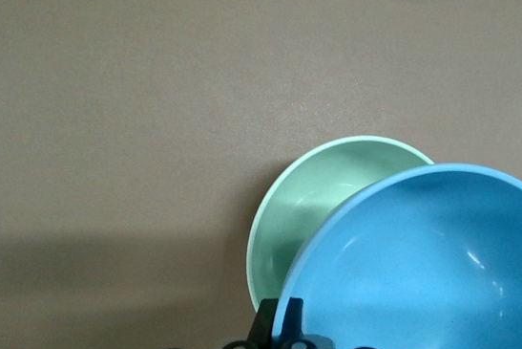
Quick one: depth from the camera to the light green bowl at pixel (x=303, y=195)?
The depth is 23.7cm.
